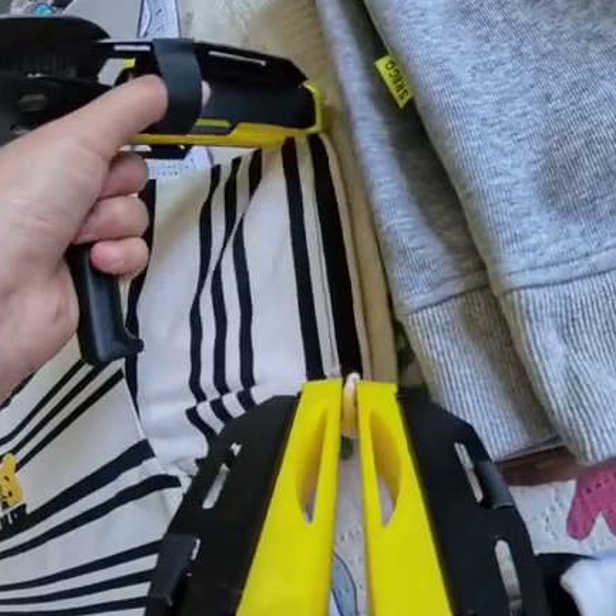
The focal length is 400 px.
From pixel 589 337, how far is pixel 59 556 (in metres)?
0.559

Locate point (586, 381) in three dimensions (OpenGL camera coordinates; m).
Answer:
(0.126, -0.029, -0.151)

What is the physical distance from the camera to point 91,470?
1.188 ft

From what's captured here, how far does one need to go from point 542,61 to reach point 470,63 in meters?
0.041

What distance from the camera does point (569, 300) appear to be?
0.159m

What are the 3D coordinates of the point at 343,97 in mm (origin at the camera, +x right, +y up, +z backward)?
(22, 154, -276)

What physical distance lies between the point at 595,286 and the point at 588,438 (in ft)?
0.232

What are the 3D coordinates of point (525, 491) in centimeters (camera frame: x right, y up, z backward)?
(13.3, -10.8, -20.3)

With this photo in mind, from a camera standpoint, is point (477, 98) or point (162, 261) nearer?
point (477, 98)

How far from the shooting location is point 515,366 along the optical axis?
17.9cm

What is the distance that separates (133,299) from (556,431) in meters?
0.375

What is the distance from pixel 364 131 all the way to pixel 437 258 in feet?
0.345

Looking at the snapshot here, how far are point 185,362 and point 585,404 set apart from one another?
0.298 m

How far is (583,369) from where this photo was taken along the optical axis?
0.153m

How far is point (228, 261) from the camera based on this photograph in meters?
0.346

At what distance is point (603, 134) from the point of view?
157mm

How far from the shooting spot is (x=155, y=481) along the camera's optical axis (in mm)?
317

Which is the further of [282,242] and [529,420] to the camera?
[282,242]

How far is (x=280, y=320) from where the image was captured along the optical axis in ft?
1.020

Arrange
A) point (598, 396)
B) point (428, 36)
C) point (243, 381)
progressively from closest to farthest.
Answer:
point (598, 396) < point (428, 36) < point (243, 381)

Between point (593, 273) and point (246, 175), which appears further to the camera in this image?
point (246, 175)

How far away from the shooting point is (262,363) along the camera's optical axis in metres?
0.306

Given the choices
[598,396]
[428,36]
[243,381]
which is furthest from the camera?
[243,381]
